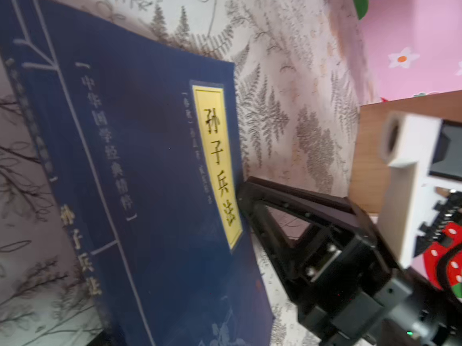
Check whether the navy book located at (128, 105) sits less than 120 millimetres away from the jaw tips. Answer yes or no.
Yes.
How far apart are the fingertips and the yellow label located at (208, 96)?
Approx. 122 millimetres.
